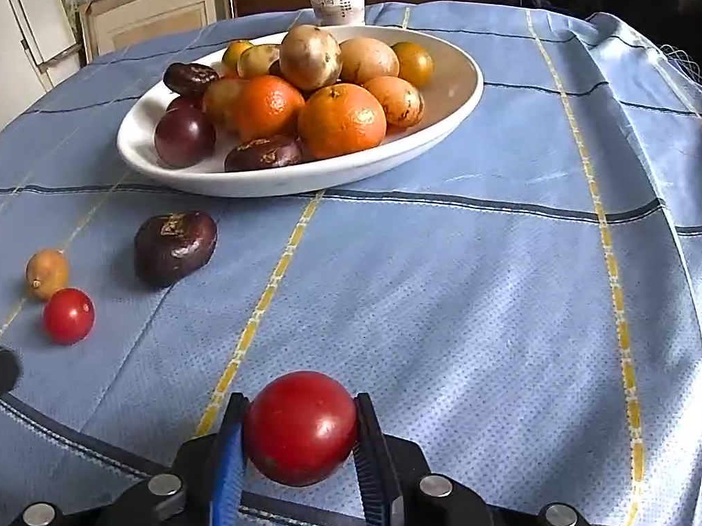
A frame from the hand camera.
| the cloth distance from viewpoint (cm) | 17.0 |
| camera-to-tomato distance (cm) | 10.1 |
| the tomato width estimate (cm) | 3.2 |
